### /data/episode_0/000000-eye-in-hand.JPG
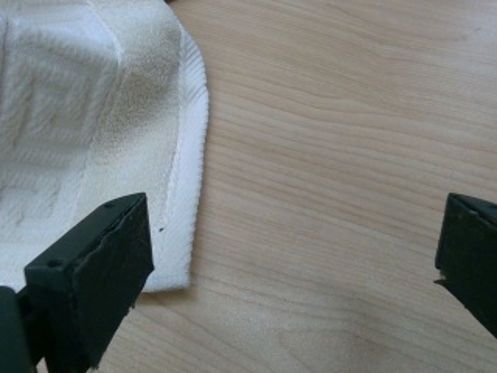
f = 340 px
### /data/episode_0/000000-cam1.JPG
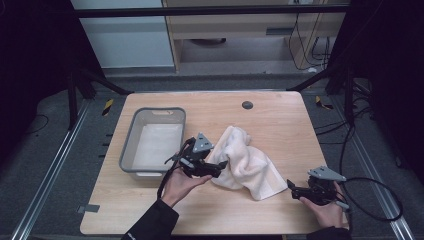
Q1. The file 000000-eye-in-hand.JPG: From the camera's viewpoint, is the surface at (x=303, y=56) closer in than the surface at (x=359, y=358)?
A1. nope

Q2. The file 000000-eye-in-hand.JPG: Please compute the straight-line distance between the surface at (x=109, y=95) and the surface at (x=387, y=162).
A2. ~5.4 inches

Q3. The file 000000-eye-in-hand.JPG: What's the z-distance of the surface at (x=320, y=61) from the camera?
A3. ~8.0 inches

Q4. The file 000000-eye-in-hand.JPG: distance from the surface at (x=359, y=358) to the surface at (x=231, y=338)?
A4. ~1.8 inches

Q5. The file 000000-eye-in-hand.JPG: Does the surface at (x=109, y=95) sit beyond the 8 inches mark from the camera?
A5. nope

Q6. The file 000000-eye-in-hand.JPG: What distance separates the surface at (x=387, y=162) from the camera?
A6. ~6.3 inches

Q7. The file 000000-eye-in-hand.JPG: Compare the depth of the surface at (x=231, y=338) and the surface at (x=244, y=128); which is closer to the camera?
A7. the surface at (x=231, y=338)

